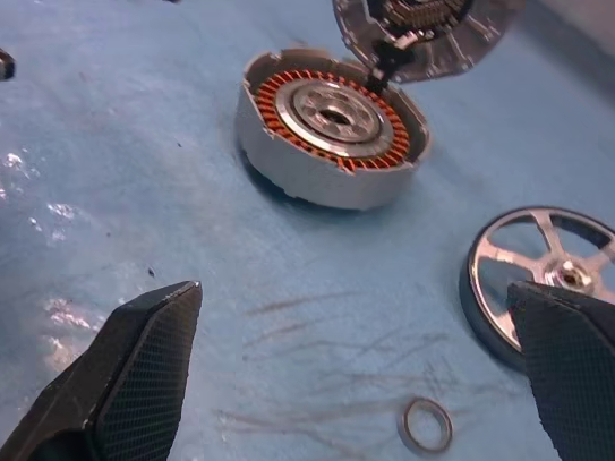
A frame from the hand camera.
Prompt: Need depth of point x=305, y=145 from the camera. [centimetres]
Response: It's about 19.4 centimetres away.

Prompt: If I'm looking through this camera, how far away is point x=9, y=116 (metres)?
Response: Roughly 0.187 metres from the viewpoint.

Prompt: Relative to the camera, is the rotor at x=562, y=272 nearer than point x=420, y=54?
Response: Yes.

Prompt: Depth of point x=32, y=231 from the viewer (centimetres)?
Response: I'd say 15.9 centimetres.

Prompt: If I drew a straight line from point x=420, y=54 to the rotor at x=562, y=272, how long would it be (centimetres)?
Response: They're about 12.4 centimetres apart.

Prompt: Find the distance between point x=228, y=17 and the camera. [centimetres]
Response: Roughly 29.5 centimetres from the viewpoint.

